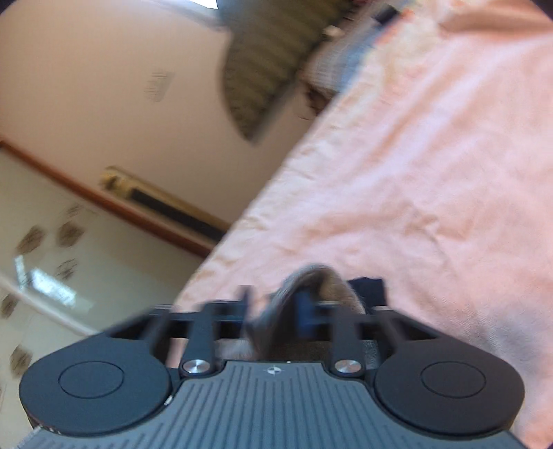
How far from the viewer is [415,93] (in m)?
0.20

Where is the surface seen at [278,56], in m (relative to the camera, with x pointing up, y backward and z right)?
(0.726, -0.887, 0.020)

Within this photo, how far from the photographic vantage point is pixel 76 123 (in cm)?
98.3

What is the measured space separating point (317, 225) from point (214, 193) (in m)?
1.07

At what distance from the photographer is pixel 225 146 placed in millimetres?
1141

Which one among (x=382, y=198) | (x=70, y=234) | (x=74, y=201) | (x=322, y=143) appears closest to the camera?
(x=382, y=198)

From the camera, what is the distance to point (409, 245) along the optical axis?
0.16m

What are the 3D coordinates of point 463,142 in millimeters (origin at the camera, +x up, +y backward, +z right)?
(63, -137, 134)

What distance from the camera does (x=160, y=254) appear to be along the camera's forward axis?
134.8 cm

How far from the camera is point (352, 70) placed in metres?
0.46

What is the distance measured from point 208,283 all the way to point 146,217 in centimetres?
104.9

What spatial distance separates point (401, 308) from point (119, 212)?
1512 mm

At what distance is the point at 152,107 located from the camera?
3.297 feet

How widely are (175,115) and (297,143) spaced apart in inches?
22.97

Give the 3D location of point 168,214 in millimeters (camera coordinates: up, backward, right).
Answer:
(80, -1102, -476)

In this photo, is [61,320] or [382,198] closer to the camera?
[382,198]

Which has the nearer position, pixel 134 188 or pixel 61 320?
pixel 61 320

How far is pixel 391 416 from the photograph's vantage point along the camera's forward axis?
4.1 cm

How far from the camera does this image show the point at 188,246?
4.826 ft

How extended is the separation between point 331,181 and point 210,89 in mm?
965

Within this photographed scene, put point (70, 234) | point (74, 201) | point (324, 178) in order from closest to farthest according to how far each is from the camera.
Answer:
point (324, 178)
point (70, 234)
point (74, 201)

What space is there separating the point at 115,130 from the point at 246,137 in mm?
679
